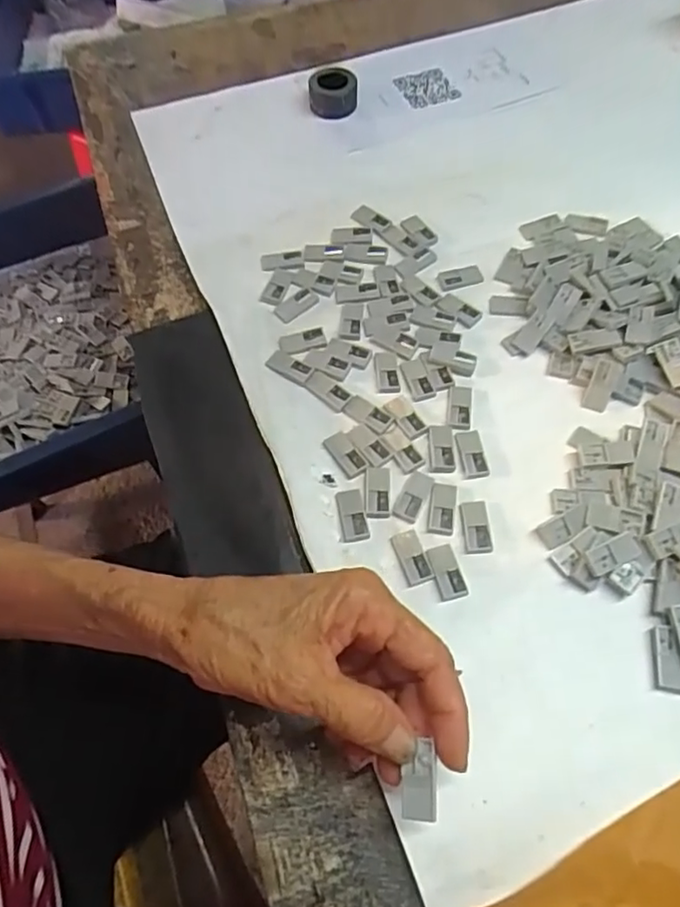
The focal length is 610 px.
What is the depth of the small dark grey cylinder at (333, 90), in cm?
48.5
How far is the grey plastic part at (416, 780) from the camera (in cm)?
22.9
